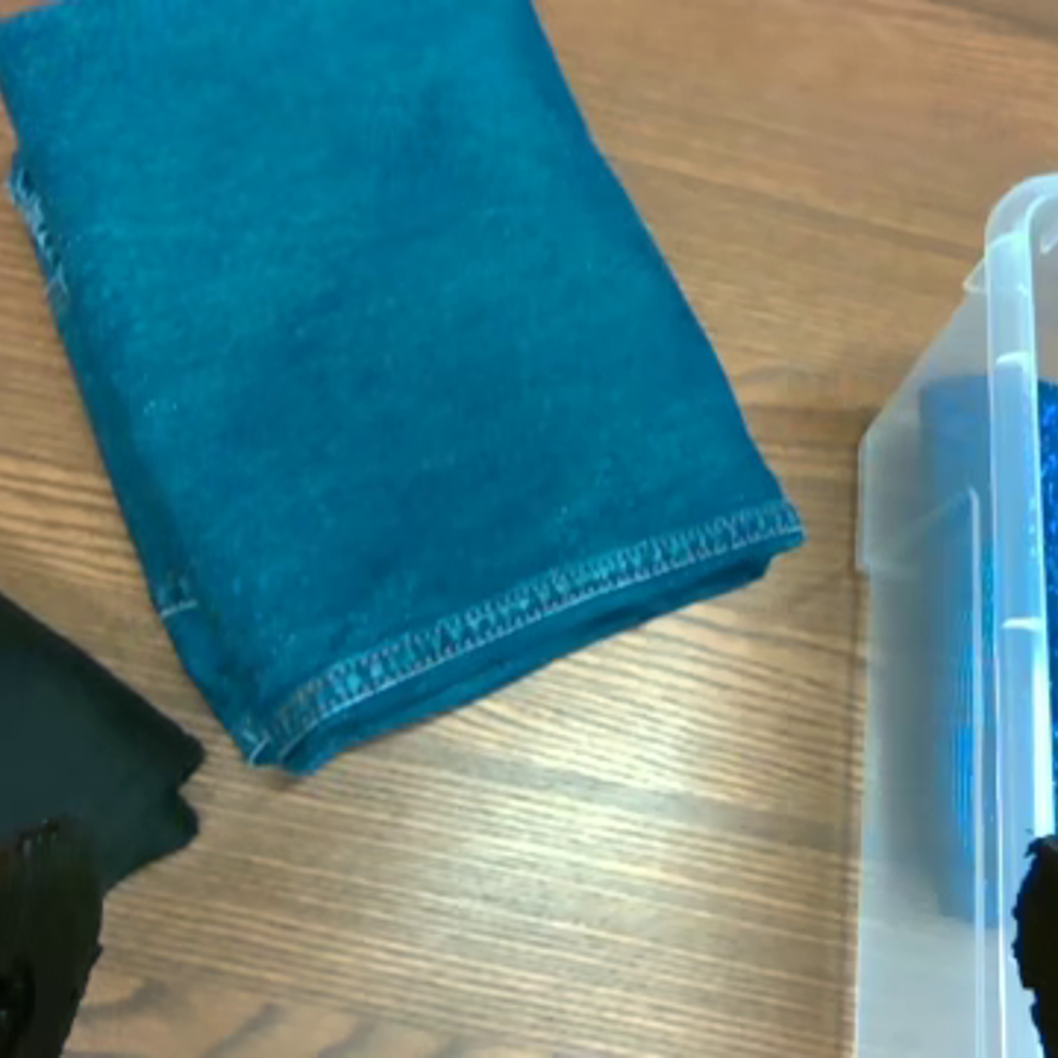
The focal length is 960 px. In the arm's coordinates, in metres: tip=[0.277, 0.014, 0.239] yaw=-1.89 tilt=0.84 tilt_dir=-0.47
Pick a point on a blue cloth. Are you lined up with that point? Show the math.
Blue cloth: pixel (430, 456)
Spot straight below the gripper: (429, 891)
Error right in the picture ≈ -0.010 m
Error up in the picture ≈ 0.130 m
Picture right, in the arm's axes = (cos(yaw), sin(yaw)) = (cos(-1.89), sin(-1.89)) = (-0.314, -0.949)
Picture up, in the arm's axes = (-sin(yaw), cos(yaw)) = (0.949, -0.314)
Move = error right × picture right + error up × picture up = -0.010 × (-0.314, -0.949) + 0.130 × (0.949, -0.314) = (0.127, -0.031) m
New position = tip + move = (0.277, 0.014) + (0.127, -0.031) = (0.404, -0.017) m
Distance to move = √(0.127² + (-0.031)²) = 0.131 m
Lined up (within 0.02 m)? 0.131 ≥ 0.02, so no
